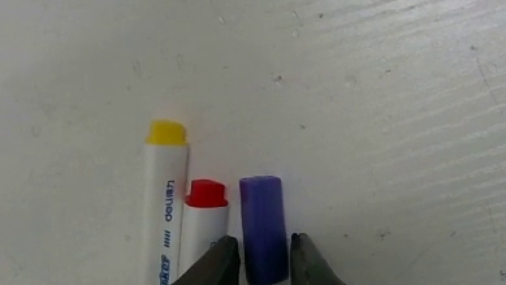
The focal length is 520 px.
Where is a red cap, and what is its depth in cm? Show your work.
Location: (207, 194)
Opposite edges: (189, 193), (224, 193)
Apparent size = 224 - 189 = 35 px
Real size ≈ 1.0 cm
Distance = focal length · real size / apparent size = 520 · 1.0 / 35 = 14.9 cm
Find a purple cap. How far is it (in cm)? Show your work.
Location: (262, 198)
Opposite edges: (243, 232), (285, 229)
Apparent size = √((285 - 243)² + (232 - 229)²) = 42 px
Real size ≈ 1.2 cm
Distance = focal length · real size / apparent size = 520 · 1.2 / 42 = 14.9 cm
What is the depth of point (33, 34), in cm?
16.4
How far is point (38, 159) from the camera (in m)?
0.168
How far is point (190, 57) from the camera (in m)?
0.153
